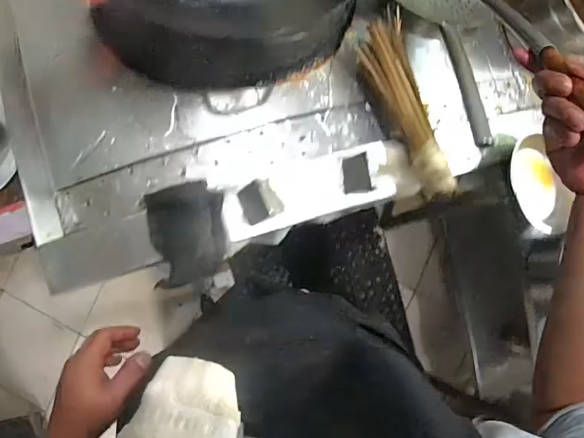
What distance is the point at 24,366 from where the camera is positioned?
1111 mm

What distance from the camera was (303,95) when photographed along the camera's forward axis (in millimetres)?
693

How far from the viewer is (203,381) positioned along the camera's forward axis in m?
0.221

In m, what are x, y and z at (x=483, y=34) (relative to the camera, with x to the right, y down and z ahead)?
(0.382, -0.363, 0.771)

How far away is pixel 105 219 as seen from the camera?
618mm

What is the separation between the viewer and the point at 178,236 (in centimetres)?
58.0

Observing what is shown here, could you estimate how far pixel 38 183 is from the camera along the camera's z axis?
0.590m

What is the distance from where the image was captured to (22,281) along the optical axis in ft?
3.763

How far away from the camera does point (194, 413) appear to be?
0.688ft

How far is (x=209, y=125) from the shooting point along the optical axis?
2.174 feet
